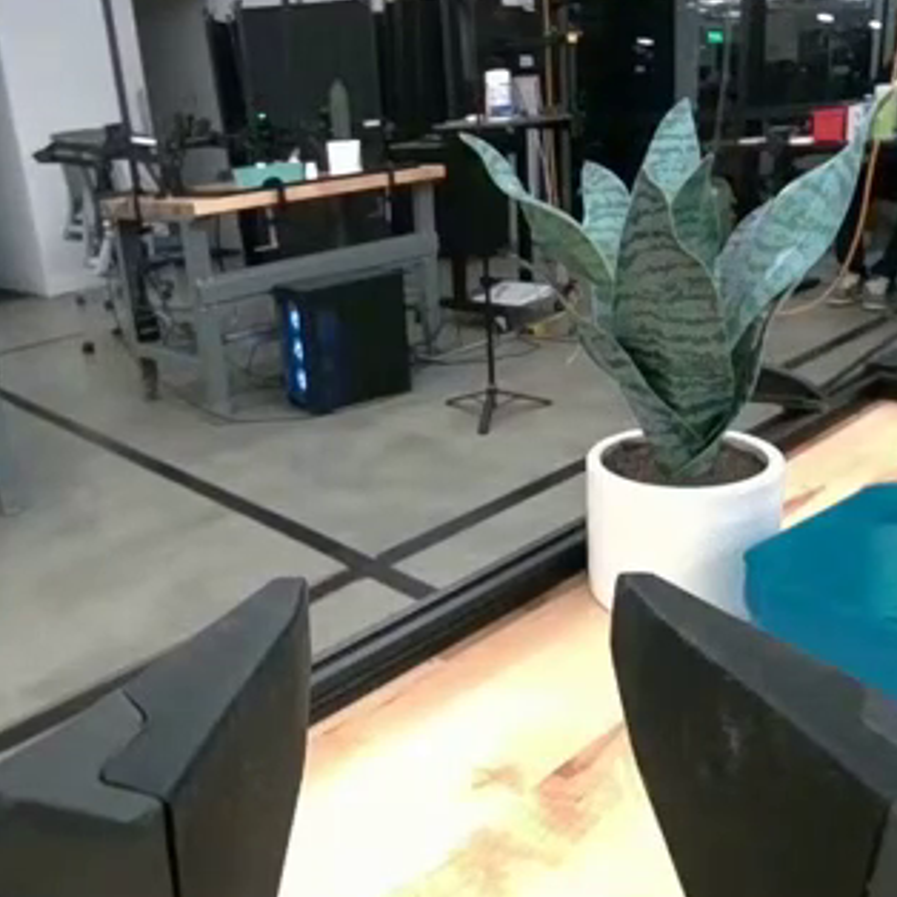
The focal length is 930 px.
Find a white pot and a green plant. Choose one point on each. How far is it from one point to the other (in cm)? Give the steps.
White pot: at (675, 532), depth: about 43.5 cm
Green plant: at (687, 275), depth: about 37.5 cm
Gap across the image: about 11.0 cm
Depth gap = 43.5 - 37.5 = 6.0 cm
Total distance = sqrt(gap across the image^2 + depth gap^2) = sqrt(11.0^2 + 6.0^2) = 12.5 cm
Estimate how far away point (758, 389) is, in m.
0.69
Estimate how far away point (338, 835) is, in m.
0.34
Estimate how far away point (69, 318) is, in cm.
505.0
